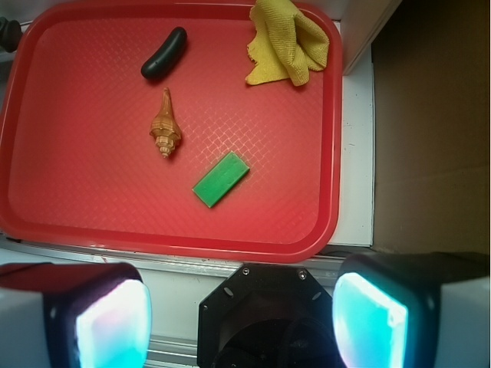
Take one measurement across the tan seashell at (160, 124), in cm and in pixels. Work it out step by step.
True span: about 2.8 cm
Opposite edges: (151, 127), (175, 120)
Apparent span = sqrt((175 - 151)^2 + (127 - 120)^2) = 25 px
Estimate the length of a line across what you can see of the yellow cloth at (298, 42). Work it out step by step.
True span: about 9.1 cm
Opposite edges: (250, 42), (328, 43)
Apparent span = sqrt((328 - 250)^2 + (43 - 42)^2) = 78 px
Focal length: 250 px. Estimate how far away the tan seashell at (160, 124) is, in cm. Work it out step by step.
Depth = focal length * true span / apparent span = 250 * 2.8 / 25 = 28.0 cm
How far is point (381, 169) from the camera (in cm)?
27.6
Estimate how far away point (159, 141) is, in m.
0.269
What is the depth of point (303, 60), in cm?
27.4
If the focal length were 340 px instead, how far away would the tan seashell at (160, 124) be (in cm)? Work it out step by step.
Depth = focal length * true span / apparent span = 340 * 2.8 / 25 = 38.1 cm
